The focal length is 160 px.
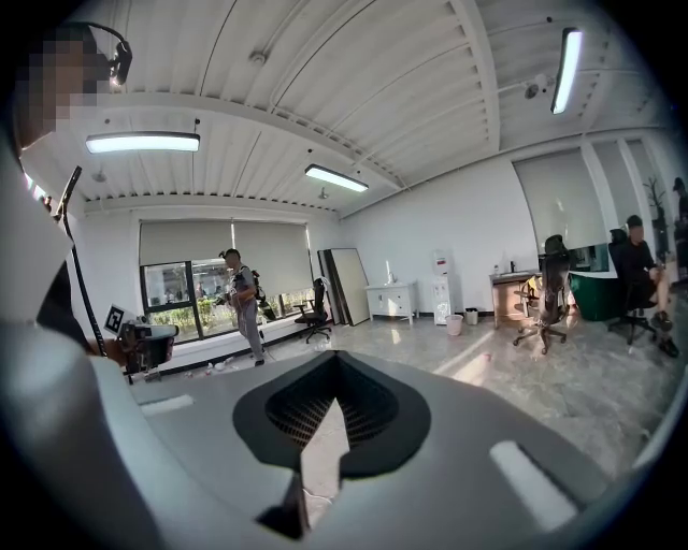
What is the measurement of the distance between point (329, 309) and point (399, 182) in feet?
10.98

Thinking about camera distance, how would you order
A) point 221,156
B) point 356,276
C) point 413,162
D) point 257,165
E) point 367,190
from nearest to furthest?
point 221,156 < point 257,165 < point 413,162 < point 367,190 < point 356,276

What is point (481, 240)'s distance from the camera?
2.33m

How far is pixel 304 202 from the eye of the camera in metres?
3.63

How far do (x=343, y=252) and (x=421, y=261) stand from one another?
6.148 feet

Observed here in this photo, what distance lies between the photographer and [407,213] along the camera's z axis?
3.29m

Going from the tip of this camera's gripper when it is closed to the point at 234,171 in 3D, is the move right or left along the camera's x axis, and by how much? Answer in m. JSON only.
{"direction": "left", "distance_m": 1.611}

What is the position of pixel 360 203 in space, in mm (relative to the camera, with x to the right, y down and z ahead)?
(499, -1755, 3946)

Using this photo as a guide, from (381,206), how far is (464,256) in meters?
2.19

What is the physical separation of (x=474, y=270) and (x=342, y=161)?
299.1 centimetres

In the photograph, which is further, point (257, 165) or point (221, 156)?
point (257, 165)

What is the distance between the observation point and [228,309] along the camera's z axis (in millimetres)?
2779

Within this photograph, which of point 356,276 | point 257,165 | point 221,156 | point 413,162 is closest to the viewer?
point 221,156

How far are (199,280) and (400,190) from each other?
4426 mm

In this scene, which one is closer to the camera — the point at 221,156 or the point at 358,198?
the point at 221,156

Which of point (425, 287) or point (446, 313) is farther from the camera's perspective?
point (425, 287)

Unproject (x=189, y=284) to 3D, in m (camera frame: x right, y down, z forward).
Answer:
(-2.728, 0.215, 2.301)

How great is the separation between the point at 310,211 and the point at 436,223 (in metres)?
2.93

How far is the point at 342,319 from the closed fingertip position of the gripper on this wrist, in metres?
3.88

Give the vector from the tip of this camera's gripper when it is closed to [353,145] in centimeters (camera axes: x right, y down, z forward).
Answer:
(17.9, -186.3, 186.5)

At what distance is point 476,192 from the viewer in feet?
7.38

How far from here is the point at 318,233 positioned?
4170mm

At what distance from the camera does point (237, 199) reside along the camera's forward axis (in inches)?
107.46

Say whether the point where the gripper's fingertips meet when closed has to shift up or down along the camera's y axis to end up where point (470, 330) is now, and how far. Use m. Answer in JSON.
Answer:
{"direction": "down", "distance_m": 0.872}

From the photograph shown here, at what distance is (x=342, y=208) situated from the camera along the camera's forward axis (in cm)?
440.0

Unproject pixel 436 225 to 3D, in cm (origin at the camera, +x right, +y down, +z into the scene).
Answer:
(190.4, -93.9, 289.0)

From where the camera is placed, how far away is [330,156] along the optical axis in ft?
7.12
